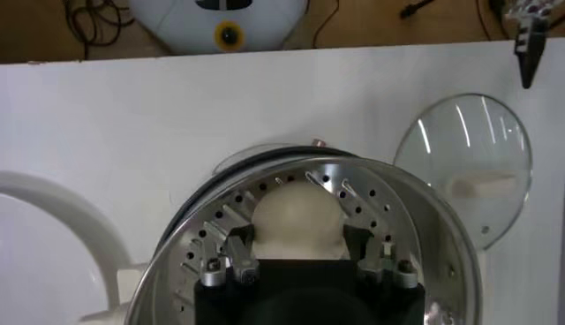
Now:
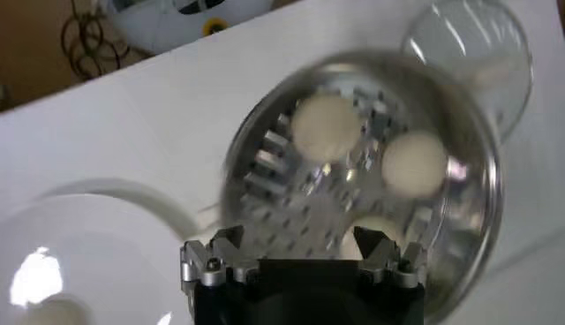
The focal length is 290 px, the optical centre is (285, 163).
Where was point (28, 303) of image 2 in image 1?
out of view
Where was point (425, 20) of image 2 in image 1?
[441, 109]
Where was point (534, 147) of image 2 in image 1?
[508, 269]
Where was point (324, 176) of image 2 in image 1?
hidden
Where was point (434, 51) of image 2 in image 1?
[439, 144]
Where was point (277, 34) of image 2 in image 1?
[282, 75]
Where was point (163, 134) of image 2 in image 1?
[117, 146]
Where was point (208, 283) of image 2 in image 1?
on the gripper
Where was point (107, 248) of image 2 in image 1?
out of view
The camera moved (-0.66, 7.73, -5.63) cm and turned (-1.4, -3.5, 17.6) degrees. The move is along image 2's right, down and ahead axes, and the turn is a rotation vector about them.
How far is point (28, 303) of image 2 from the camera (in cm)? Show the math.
Same point in image 1: out of view, so can't triangulate
Depth ≈ 42.4 cm
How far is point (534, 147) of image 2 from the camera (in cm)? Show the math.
Same point in image 1: (508, 269)
Lens distortion: small
Without the rotation = (508, 269) rotated by (1.4, 3.5, -17.6) degrees = (558, 188)
Parallax in y = 188 − 147 = 41 px
Pixels from centre = 188 − 163 = 25 px
Depth = (focal length × move down − pixels from centre × move ahead) / parallax = (290 × 7.73 − 25 × (-5.63)) / 41 = (2241.7 − (-140.75)) / 41 = 2382.45 / 41 = 58.1 cm
